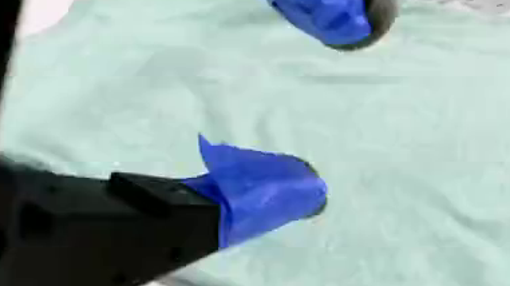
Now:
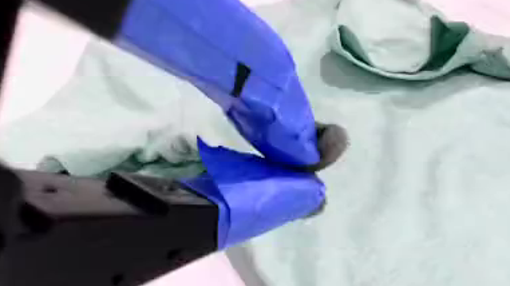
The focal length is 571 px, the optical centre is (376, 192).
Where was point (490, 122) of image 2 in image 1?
[299, 82]
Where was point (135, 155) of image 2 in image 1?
out of view
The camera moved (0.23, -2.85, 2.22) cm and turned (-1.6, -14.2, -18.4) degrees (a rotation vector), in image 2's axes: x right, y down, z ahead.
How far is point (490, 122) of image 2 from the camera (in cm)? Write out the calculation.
In image 1: (299, 82)
Lens distortion: too large to triangulate
Depth ≈ 23.6 cm
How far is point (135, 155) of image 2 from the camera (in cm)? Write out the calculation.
In image 1: out of view, so can't triangulate
Depth ≈ 20.2 cm
